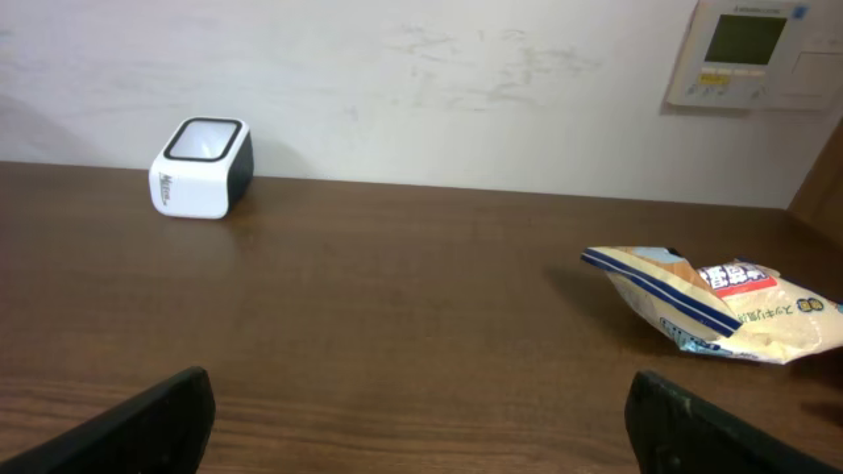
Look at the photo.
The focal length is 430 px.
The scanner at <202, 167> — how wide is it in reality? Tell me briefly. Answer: Probably around 12 centimetres.
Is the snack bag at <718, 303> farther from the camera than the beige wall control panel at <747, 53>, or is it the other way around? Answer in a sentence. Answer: The beige wall control panel is further.
